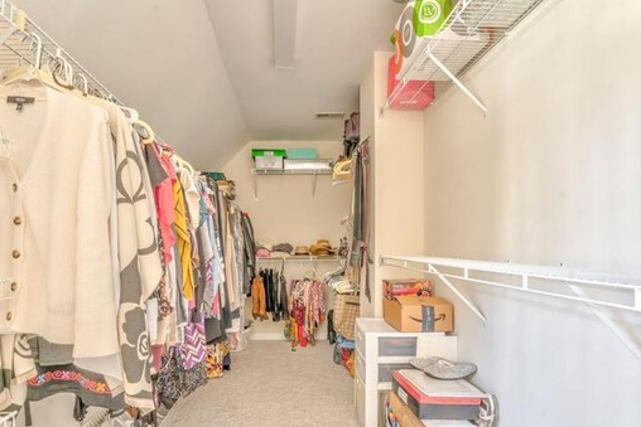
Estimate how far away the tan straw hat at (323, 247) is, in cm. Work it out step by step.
Endpoints: (308, 250), (334, 248)
True size ≈ 33.2 cm
Apparent size = √((334 - 308)² + (250 - 248)²) = 26 px
Focal length ≈ 350 px
Distance from the camera = focal length × true size / apparent size = 350 × 33.2 / 26 = 446.9 cm
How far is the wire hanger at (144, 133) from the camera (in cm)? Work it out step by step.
Endpoints: (138, 119), (150, 144)
True size ≈ 9.5 cm
Apparent size = √((150 - 138)² + (144 - 119)²) = 28 px
Distance from the camera = focal length × true size / apparent size = 350 × 9.5 / 28 = 118.8 cm
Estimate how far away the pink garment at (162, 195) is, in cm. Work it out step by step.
Endpoints: (153, 142), (171, 259)
True size ≈ 40.2 cm
Apparent size = √((171 - 153)² + (259 - 142)²) = 118 px
Distance from the camera = focal length × true size / apparent size = 350 × 40.2 / 118 = 119.2 cm
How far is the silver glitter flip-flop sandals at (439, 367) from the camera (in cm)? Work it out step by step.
Endpoints: (409, 362), (475, 373)
True size ≈ 35.4 cm
Apparent size = √((475 - 409)² + (373 - 362)²) = 67 px
Distance from the camera = focal length × true size / apparent size = 350 × 35.4 / 67 = 184.9 cm
